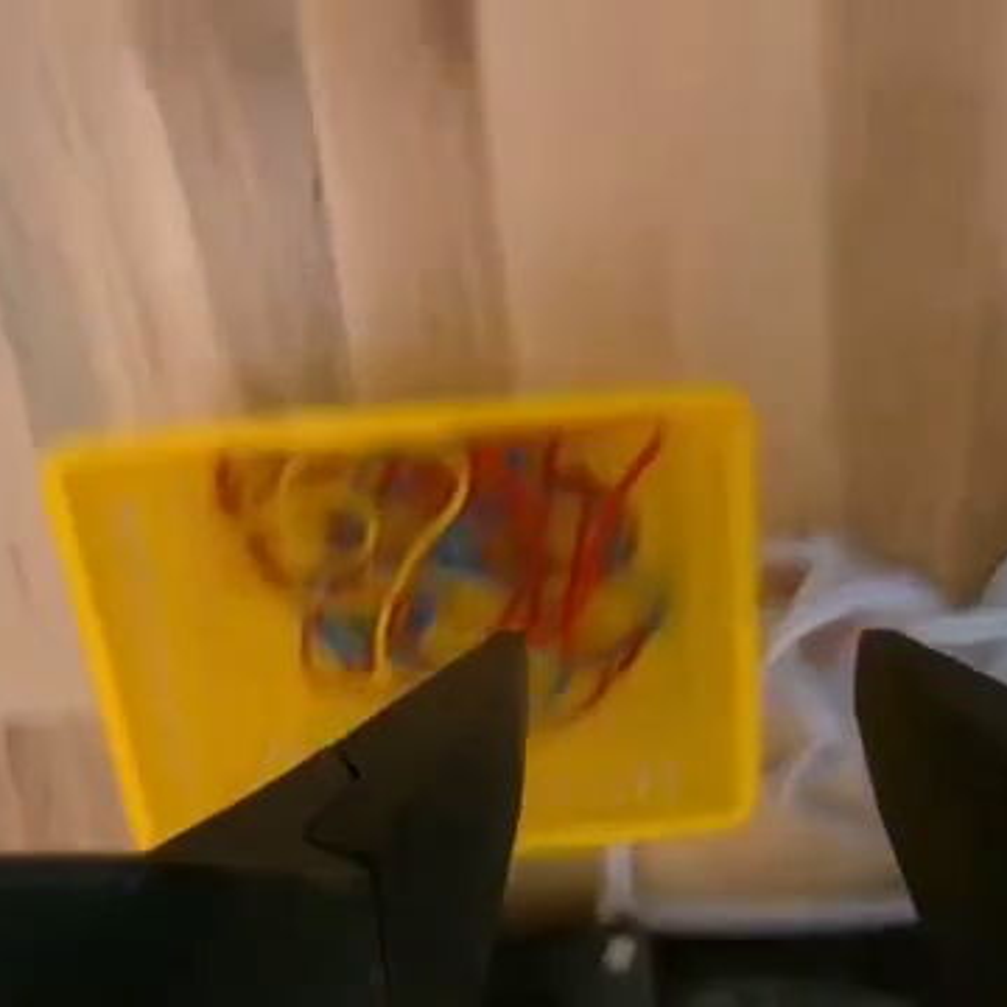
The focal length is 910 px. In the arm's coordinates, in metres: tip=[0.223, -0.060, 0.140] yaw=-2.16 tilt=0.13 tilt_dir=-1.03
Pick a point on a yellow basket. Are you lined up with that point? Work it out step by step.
Yellow basket: at (219, 711)
Where the gripper would land: (630, 459)
Error right in the picture ≈ -0.112 m
Error up in the picture ≈ -0.064 m
Picture right, in the arm's axes = (cos(yaw), sin(yaw)) = (cos(-2.16), sin(-2.16)) = (-0.556, -0.831)
Picture up, in the arm's axes = (-sin(yaw), cos(yaw)) = (0.831, -0.556)
Move = error right × picture right + error up × picture up = -0.112 × (-0.556, -0.831) + (-0.064) × (0.831, -0.556) = (0.009, 0.129) m
Target = tip + move = (0.223, -0.060) + (0.009, 0.129) = (0.232, 0.069) m
Length of the move = √(0.009² + 0.129²) = 0.129 m
Lined up (within 0.02 m)? 0.129 ≥ 0.02, so no
